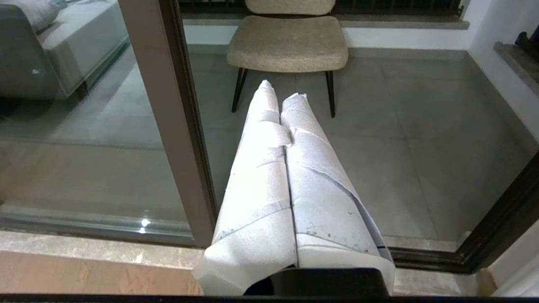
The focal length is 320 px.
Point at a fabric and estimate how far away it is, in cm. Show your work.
Location: (276, 44)
Opposite edges: (229, 43), (346, 44)
Apparent size = sqrt((346 - 229)^2 + (44 - 43)^2) = 117 px
Real size ≈ 63.3 cm
Depth = focal length * real size / apparent size = 320 * 63.3 / 117 = 173.1 cm
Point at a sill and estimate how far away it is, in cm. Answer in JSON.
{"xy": [363, 21], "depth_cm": 217.3}
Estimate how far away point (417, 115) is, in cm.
183.5
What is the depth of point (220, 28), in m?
2.369
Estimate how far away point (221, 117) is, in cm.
197.1
